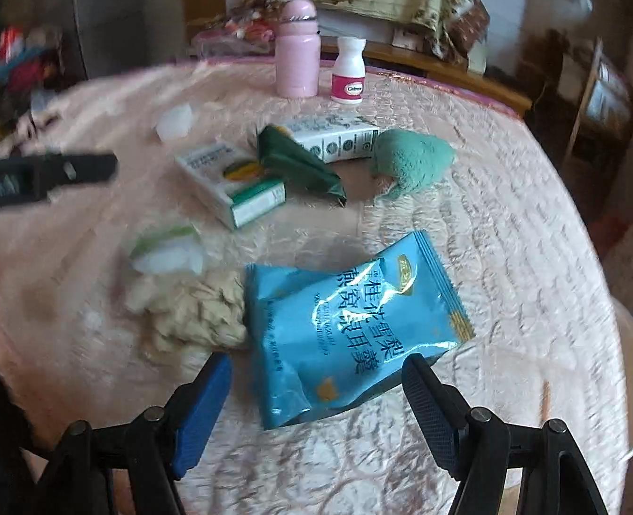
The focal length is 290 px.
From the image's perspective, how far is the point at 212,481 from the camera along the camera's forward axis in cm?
10.2

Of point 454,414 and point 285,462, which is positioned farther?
point 285,462

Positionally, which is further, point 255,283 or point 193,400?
point 255,283

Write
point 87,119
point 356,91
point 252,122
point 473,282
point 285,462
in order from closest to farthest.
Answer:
point 285,462, point 473,282, point 252,122, point 356,91, point 87,119

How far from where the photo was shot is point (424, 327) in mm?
139

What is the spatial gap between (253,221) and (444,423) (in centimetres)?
18.8

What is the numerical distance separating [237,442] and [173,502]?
8.6cm

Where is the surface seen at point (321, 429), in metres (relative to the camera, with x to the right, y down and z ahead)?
(0.003, 0.084, 0.124)

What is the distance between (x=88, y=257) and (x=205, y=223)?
11.2cm

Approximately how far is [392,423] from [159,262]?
14.5cm

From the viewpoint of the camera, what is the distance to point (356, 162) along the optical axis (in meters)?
0.278

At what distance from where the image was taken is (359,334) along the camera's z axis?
13.3cm

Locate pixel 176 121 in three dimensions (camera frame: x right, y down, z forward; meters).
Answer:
(-0.174, -0.173, 0.305)

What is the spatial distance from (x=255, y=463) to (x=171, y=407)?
0.065m

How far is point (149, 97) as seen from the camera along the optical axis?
0.473 m

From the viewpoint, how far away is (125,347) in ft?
0.473

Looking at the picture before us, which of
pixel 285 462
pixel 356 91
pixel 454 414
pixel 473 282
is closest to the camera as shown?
pixel 454 414

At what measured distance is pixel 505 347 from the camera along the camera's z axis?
15.4cm

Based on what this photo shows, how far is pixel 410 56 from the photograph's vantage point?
45.10 inches

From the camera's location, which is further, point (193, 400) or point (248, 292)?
point (248, 292)

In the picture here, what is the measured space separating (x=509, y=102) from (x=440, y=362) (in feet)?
4.809

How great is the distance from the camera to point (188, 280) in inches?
5.22

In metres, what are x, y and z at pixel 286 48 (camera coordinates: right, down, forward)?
(-0.043, -0.310, 0.345)
